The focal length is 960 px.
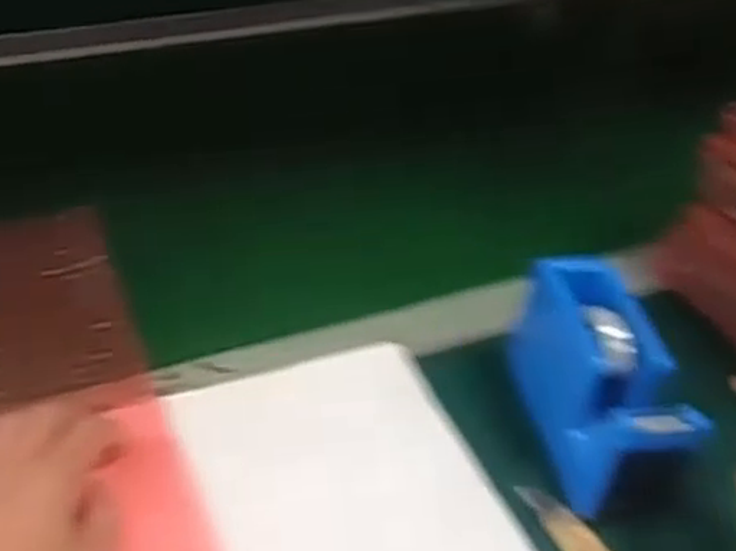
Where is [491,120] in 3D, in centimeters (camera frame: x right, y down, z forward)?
(12.7, -16.2, 99.7)

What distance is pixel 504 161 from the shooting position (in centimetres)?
99.8

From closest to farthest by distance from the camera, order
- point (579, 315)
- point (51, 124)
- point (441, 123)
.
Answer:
point (579, 315) → point (51, 124) → point (441, 123)

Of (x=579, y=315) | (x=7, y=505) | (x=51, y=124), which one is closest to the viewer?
(x=7, y=505)

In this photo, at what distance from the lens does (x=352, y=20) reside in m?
1.007

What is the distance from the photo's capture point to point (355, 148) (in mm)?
1026

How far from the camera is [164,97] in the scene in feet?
3.206

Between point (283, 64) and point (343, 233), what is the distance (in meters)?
0.194

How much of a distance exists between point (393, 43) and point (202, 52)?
0.202m

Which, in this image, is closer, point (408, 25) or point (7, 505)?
point (7, 505)

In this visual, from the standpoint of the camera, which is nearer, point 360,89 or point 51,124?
point 51,124

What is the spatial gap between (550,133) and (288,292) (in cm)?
32.0

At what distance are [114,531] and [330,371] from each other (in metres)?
0.170

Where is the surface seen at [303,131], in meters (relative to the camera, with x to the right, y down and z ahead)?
(-0.070, -0.155, 1.024)

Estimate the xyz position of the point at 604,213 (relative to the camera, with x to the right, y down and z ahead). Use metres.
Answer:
(0.229, -0.062, 0.958)

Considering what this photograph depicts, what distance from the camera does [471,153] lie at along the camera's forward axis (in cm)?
100.6

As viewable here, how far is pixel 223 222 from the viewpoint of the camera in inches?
40.36

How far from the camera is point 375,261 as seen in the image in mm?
1033

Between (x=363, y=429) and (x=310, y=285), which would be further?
(x=310, y=285)

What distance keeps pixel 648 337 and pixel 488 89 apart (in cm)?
51.1

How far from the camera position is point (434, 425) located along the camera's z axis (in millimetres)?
559

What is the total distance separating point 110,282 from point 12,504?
211 millimetres

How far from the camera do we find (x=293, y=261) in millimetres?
1035
